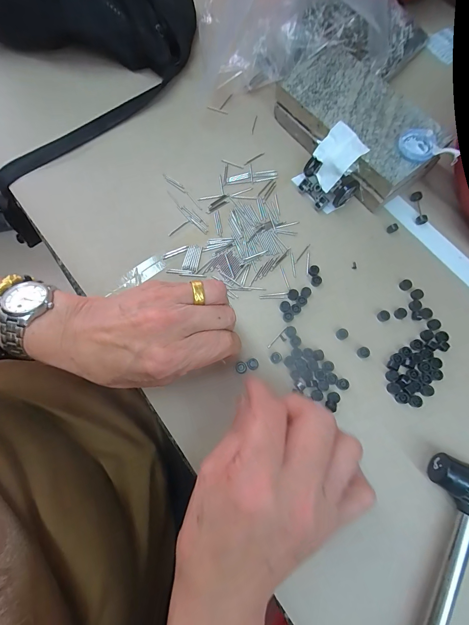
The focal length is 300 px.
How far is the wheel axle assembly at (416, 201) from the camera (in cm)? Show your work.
Opposite edges: (414, 191), (422, 225)
Physical size ≈ 3.2 cm
Apparent size = sqrt((422 - 414)^2 + (225 - 191)^2) = 35 px
Distance from the camera = focal length * physical size / apparent size = 300 * 3.2 / 35 = 27.4 cm
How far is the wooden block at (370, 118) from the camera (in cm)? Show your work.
Opposite edges: (297, 66), (416, 180)
Physical size ≈ 15.7 cm
Apparent size = sqrt((416 - 297)^2 + (180 - 66)^2) = 165 px
Distance from the camera = focal length * physical size / apparent size = 300 * 15.7 / 165 = 28.5 cm
